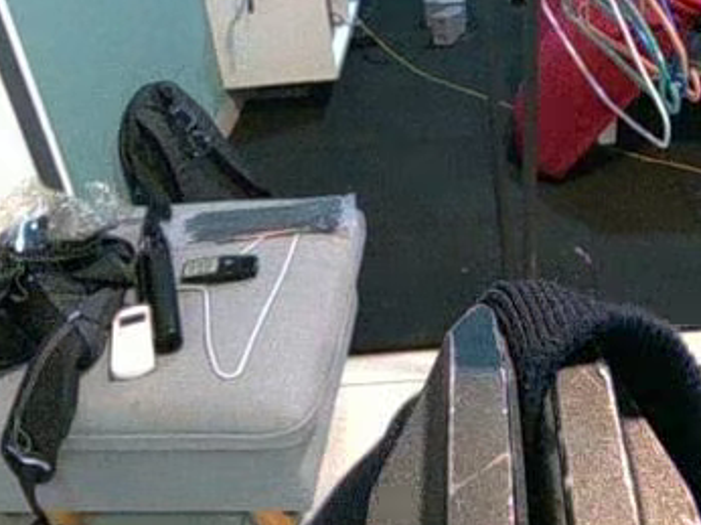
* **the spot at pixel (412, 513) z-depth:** 7.3 cm.
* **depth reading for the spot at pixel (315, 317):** 106.7 cm.
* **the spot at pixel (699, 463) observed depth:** 9.3 cm.
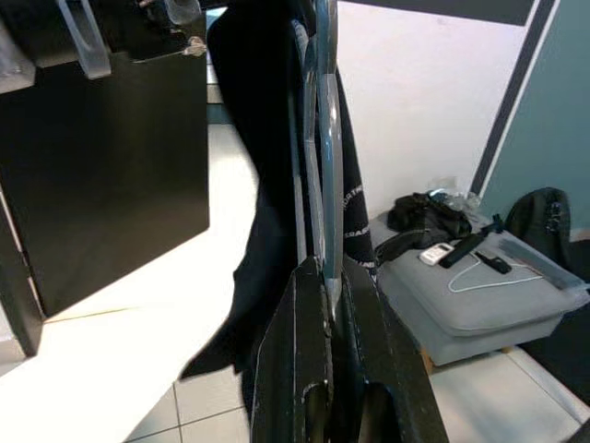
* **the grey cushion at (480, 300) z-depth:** 93.3 cm.
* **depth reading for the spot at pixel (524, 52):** 117.3 cm.
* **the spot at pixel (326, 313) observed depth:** 7.8 cm.
